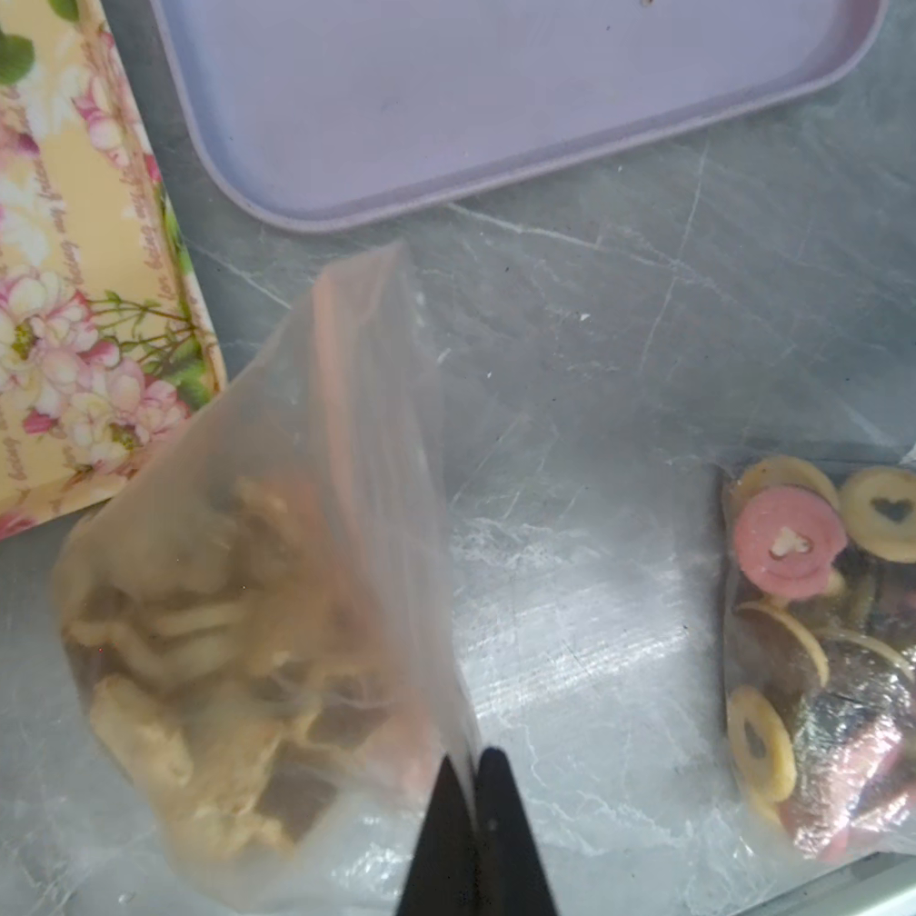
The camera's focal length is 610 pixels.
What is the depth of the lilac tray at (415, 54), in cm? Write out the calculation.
Real size: about 21.3 cm
Edges: (173, 66), (851, 66)
Size in pixels = 851 - 173 = 678 px
Depth = focal length * real size / size in pixels = 610 * 21.3 / 678 = 19.2 cm
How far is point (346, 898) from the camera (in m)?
0.196
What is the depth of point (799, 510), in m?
0.185
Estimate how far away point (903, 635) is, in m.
0.178
